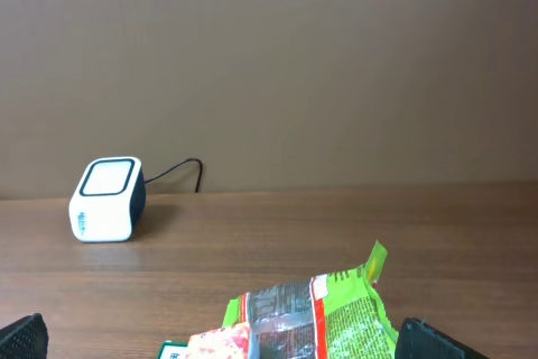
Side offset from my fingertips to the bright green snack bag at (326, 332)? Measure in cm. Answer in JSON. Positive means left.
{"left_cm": -7.4}

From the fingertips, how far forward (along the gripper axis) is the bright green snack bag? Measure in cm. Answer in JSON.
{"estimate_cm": 12.5}

